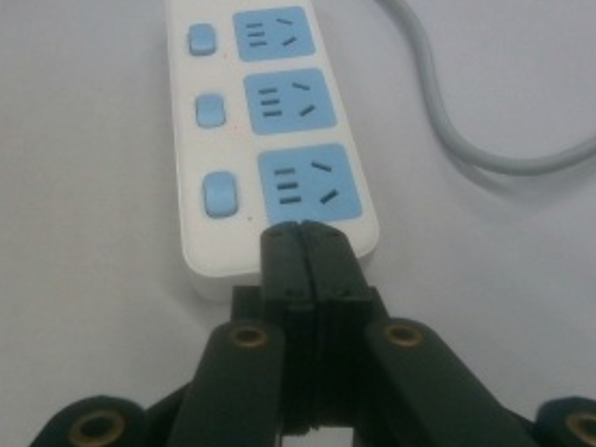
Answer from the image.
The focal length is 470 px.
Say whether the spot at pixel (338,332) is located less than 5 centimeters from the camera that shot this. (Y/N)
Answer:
N.
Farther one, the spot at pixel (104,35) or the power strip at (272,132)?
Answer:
The spot at pixel (104,35).
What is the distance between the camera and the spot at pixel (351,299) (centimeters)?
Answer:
8.0 centimeters.
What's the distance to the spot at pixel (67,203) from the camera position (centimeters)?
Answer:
19.7 centimeters.
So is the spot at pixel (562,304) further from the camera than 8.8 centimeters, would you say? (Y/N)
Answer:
Y.
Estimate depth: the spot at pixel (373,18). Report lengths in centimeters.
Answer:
26.8 centimeters.
